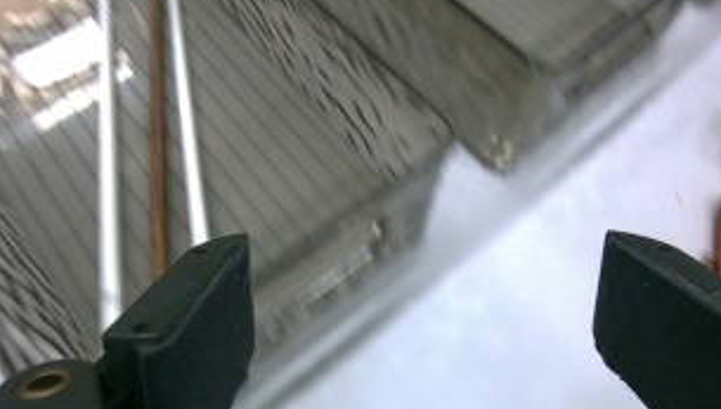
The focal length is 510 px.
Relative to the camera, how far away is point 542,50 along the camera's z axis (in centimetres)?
29.8

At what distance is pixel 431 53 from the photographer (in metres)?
0.242

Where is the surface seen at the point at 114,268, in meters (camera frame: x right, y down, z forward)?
(-0.107, 0.028, 0.228)

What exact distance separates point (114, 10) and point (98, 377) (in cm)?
29.5

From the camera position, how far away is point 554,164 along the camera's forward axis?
0.866 feet

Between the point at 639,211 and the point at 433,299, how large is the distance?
0.117 m

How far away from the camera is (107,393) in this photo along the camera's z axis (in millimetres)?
67

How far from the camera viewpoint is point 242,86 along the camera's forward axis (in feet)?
0.926

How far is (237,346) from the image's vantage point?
0.088 meters

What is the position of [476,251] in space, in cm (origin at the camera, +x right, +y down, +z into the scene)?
(5.5, 2.3, 24.1)

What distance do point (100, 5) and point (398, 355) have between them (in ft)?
0.850

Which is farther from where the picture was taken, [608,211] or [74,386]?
[608,211]

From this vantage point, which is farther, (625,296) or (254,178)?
(254,178)

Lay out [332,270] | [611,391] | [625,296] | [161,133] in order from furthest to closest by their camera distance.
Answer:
[161,133] > [611,391] > [332,270] > [625,296]

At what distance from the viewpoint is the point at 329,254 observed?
174 mm

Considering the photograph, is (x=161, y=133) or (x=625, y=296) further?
(x=161, y=133)

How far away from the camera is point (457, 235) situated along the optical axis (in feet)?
0.804

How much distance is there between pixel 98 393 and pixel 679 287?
0.081 meters

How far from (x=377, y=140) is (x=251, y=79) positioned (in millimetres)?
90

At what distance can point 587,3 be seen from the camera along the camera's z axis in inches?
12.44

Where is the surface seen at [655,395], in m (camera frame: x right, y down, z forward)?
(0.048, 0.031, 0.079)

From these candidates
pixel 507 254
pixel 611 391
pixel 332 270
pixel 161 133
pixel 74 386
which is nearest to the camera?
pixel 74 386

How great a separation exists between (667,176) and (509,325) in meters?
0.123
